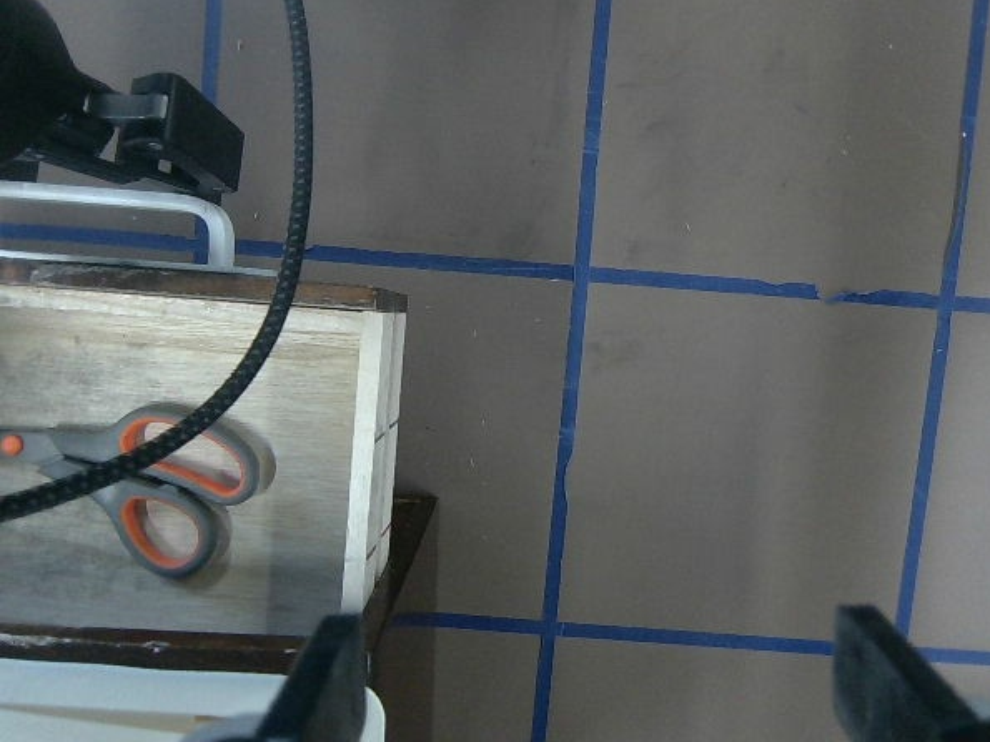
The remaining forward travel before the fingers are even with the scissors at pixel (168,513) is 22cm.
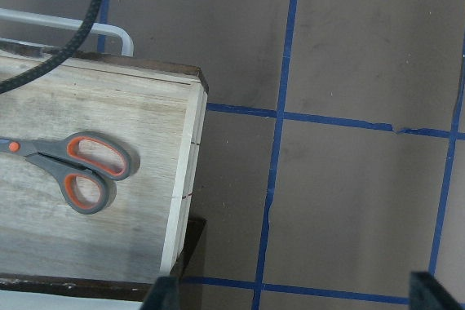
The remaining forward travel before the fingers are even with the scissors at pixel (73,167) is 22cm.
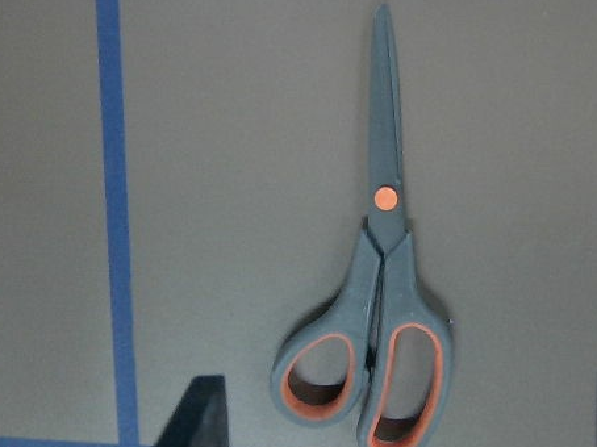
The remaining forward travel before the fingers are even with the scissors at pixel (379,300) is 11cm.
